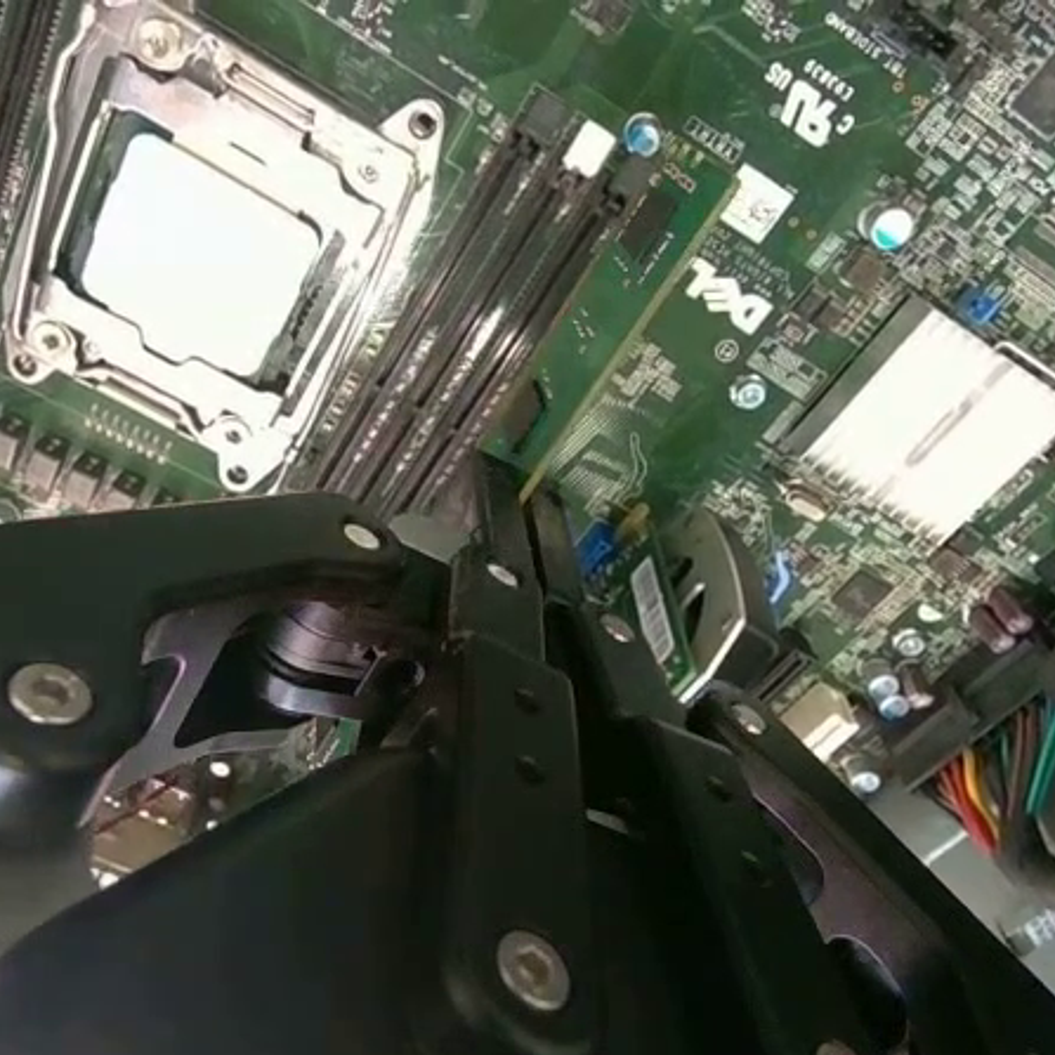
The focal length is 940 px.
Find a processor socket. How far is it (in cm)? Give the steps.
Position in the image: (220, 230)
Edges: (148, 414), (269, 67)
Size in the image = sqrt((269 - 148)**2 + (414 - 67)**2) = 367 px
True size ~ 8.2 cm
Depth = focal length * true size / size in the image = 940 * 8.2 / 367 = 21.0 cm
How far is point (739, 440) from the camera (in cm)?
22.2
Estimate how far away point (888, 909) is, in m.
0.099
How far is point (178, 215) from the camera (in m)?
0.195
